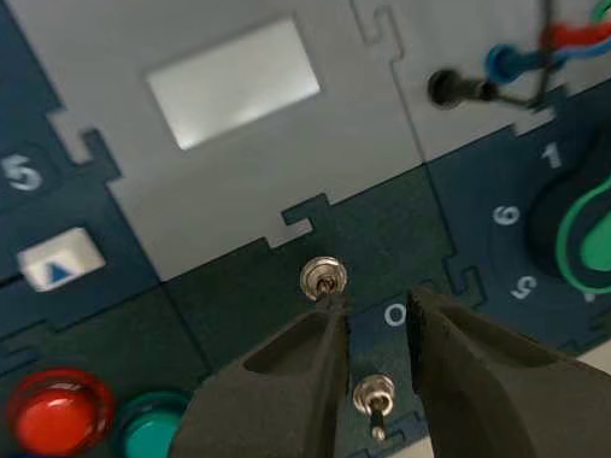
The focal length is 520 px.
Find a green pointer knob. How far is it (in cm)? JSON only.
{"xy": [594, 219], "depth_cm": 18.5}
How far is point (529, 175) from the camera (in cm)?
19.7
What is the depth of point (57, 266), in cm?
15.2
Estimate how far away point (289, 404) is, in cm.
7.7
